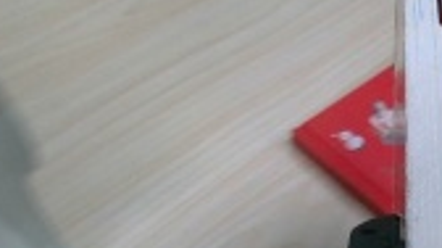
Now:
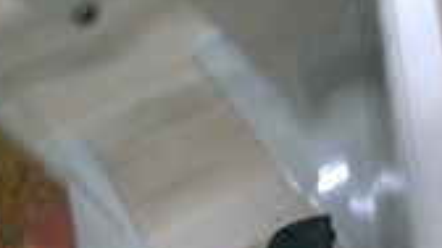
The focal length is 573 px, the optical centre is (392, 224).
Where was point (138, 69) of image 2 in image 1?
out of view
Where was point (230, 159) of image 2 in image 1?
out of view
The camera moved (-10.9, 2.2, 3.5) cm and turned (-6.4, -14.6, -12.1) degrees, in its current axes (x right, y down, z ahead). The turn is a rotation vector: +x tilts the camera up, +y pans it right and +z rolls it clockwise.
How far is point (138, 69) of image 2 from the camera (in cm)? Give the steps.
Match in image 1: out of view, so can't triangulate
Depth ≈ 24.2 cm
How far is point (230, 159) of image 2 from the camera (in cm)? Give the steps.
Match in image 1: out of view, so can't triangulate
Depth ≈ 22.7 cm
